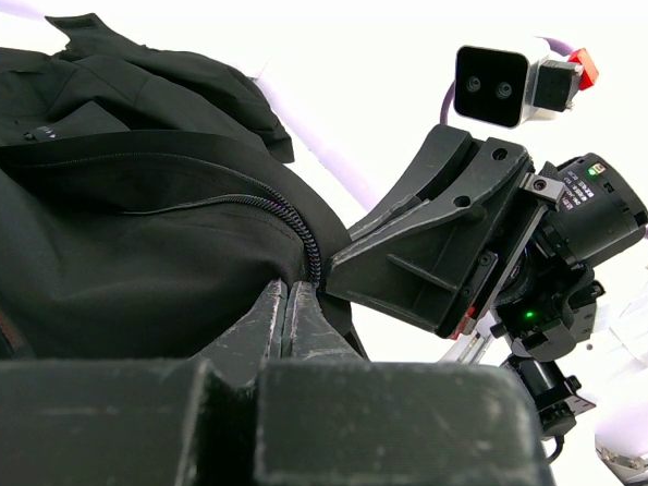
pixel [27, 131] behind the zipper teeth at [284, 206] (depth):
18 cm
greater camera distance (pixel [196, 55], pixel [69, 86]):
pixel [196, 55]
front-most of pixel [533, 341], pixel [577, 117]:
pixel [533, 341]
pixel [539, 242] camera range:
27 cm
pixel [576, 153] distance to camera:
68 cm
